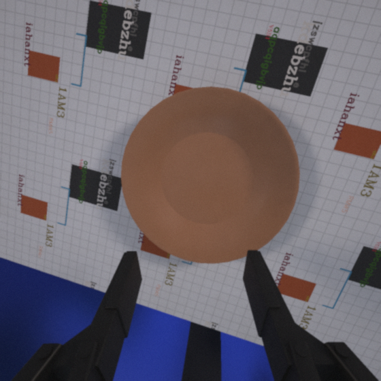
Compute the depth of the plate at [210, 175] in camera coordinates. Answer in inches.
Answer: The camera is 8.7 inches from the plate at [210, 175].
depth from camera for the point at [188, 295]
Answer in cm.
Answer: Roughly 26.1 centimeters.
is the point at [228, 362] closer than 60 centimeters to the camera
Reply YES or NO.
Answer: NO
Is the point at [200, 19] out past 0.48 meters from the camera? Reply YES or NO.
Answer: NO
